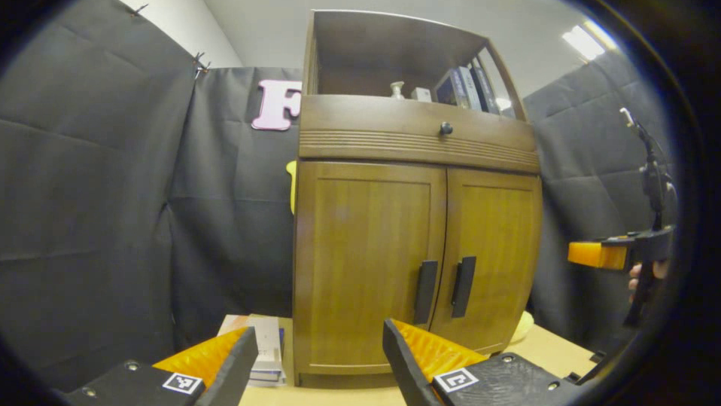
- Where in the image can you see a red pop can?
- Not in frame
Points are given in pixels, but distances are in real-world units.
- Based on this photo, what's the distance between point x=274, y=269 and point x=445, y=147?
- Roughly 0.882 meters
